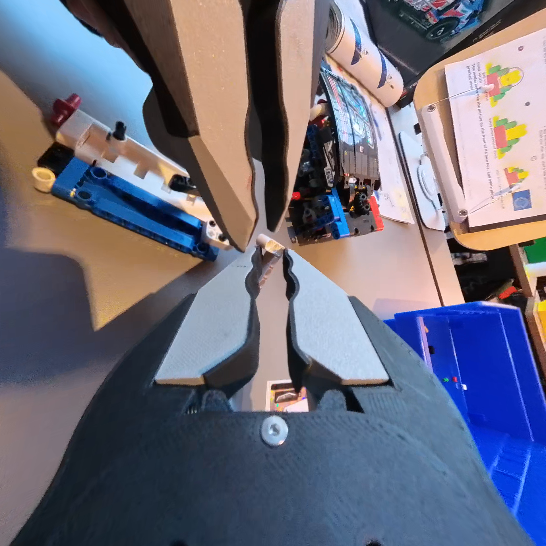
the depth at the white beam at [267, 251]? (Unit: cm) approx. 13.6 cm
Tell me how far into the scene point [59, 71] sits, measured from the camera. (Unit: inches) approx. 5.2 in
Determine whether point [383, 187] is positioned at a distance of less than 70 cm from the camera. yes
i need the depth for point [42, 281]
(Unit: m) approx. 0.109 m
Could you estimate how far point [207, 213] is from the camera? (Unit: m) approx. 0.163 m
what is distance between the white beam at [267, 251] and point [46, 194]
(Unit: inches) approx. 4.6 in
